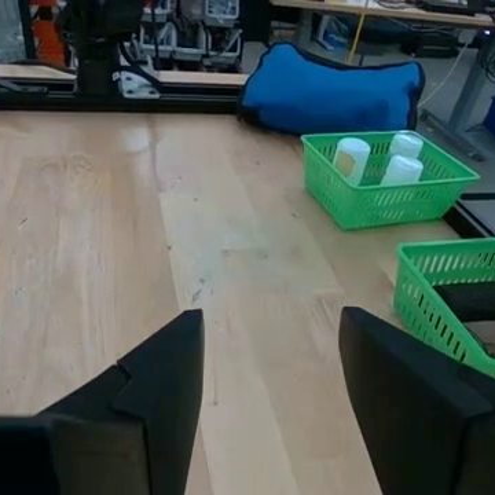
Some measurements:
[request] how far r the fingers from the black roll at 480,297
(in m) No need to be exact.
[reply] 0.29 m
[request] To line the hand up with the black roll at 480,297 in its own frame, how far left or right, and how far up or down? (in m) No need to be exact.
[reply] right: 0.18 m, then down: 0.10 m
